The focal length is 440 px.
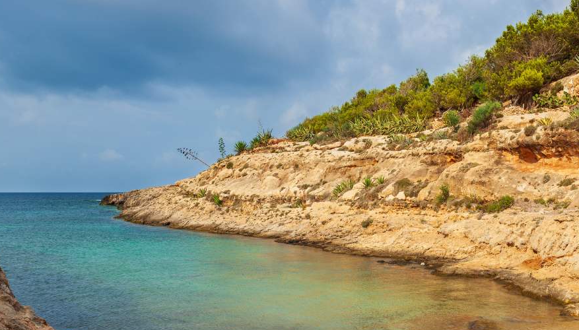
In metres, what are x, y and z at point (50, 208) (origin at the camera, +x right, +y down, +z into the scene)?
(-40.80, 7.57, 76.49)

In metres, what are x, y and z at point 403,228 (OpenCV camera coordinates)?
(6.18, 3.43, 23.80)

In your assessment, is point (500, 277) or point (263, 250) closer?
point (500, 277)

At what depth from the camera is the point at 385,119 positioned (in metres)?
42.7

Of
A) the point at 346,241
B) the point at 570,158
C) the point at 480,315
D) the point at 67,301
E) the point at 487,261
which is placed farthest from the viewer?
the point at 346,241

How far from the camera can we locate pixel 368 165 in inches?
1282

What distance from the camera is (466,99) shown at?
3888 cm

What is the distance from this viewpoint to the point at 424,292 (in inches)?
580

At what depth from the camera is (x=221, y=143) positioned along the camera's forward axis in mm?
51369

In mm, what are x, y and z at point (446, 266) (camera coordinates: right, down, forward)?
(6656, 4293, 18432)

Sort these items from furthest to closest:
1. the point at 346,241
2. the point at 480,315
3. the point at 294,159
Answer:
the point at 294,159, the point at 346,241, the point at 480,315

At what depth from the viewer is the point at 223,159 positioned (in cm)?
4876

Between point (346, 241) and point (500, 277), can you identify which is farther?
point (346, 241)

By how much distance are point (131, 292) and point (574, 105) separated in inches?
1067

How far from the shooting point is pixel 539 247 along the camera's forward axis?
51.7 feet

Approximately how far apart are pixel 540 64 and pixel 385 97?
63.1 ft

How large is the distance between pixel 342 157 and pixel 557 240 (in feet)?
67.4

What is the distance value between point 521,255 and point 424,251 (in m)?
5.06

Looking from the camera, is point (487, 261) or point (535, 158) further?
point (535, 158)

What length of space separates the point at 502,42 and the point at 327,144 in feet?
59.2

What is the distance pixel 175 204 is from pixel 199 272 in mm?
26582

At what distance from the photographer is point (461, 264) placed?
18.2 meters

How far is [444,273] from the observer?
17576mm
